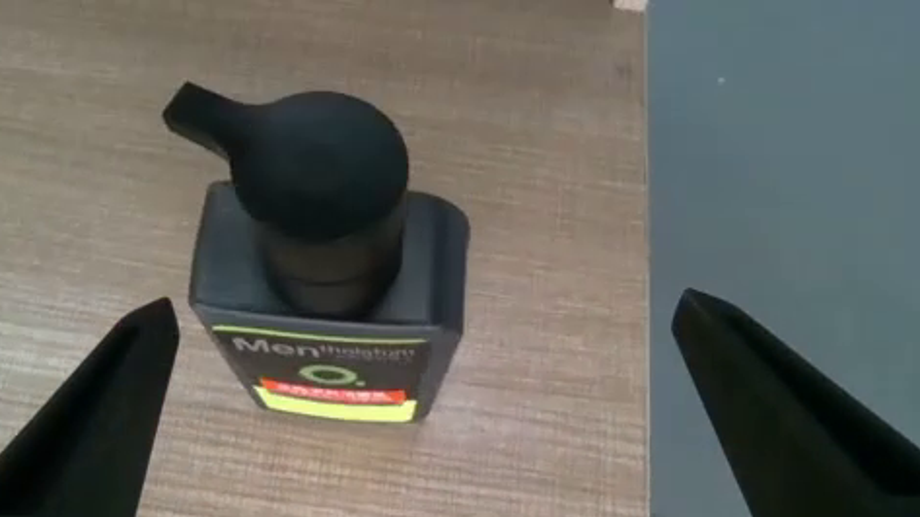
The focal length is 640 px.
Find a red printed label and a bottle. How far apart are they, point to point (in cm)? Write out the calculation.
Red printed label: at (364, 397), depth ≈ 19.9 cm
Bottle: at (329, 251), depth ≈ 11.6 cm
Difference in the image plane ≈ 3.4 cm
Depth difference = 19.9 - 11.6 = 8.3 cm
Distance = sqrt(difference in the image plane^2 + depth difference^2) = sqrt(3.4^2 + 8.3^2) = 9.0 cm
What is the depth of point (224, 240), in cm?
14.8
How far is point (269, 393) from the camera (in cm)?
20.5
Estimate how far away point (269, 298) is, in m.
0.14
